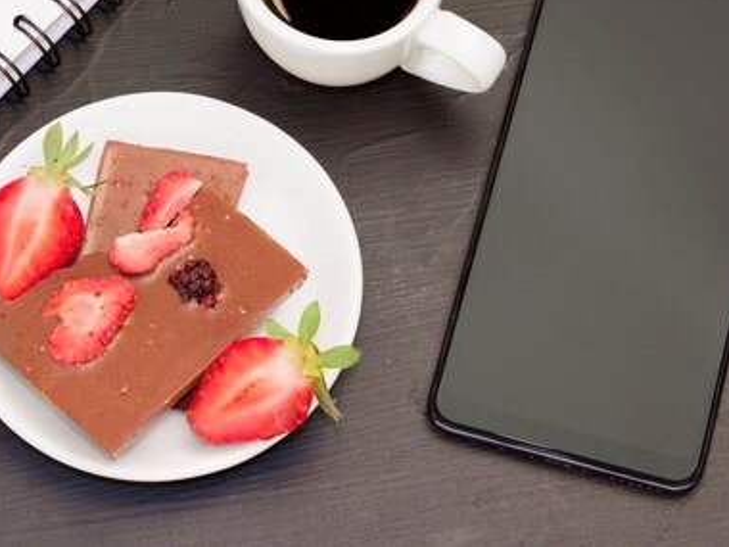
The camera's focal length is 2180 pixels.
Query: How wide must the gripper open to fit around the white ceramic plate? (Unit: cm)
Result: About 11.7 centimetres.
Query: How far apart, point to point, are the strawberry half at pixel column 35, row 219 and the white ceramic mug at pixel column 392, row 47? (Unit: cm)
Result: About 11.2 centimetres.
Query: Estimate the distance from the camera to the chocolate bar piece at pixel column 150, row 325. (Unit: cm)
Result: About 61.5 centimetres.
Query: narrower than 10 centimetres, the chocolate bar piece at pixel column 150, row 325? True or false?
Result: True.
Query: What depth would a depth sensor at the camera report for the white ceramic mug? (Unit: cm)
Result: About 61.5 centimetres.
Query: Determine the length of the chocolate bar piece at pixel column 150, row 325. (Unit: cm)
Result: About 8.2 centimetres.
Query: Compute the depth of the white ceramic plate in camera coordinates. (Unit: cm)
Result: About 63.7 centimetres.
